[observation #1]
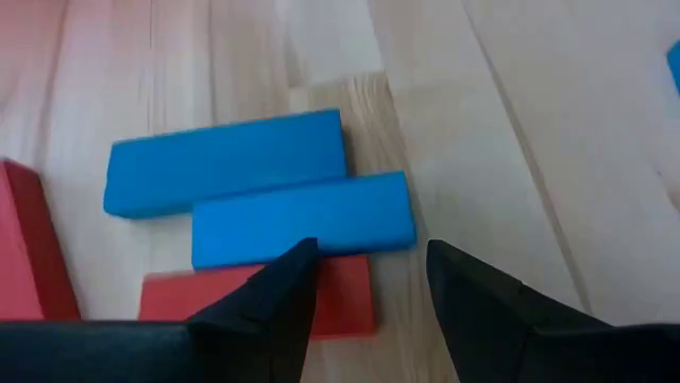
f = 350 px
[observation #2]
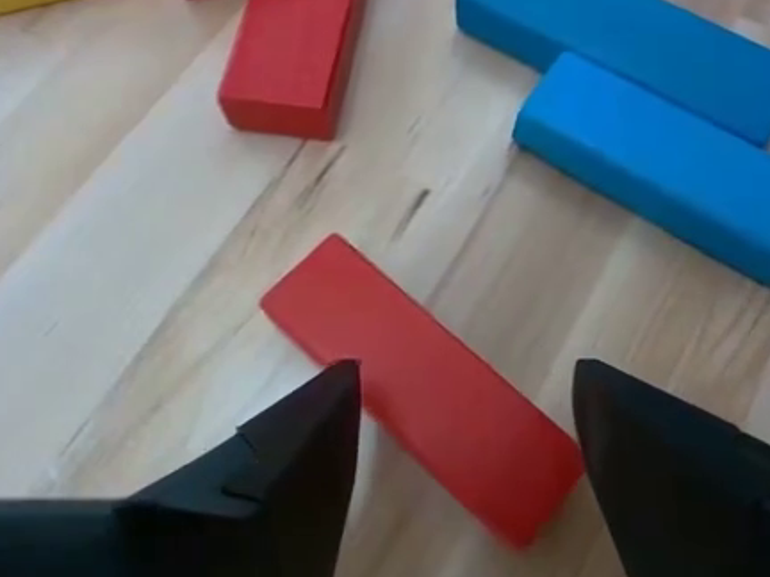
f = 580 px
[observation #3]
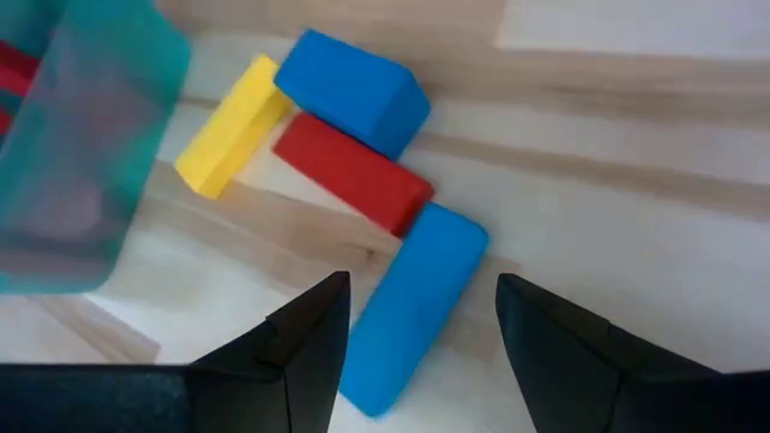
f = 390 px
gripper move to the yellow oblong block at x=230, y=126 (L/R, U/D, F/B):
4 in left, 1 in up and 4 in forward.
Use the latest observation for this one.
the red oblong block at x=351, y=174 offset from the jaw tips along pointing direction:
2 in.
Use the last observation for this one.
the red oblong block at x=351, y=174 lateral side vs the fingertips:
Left.
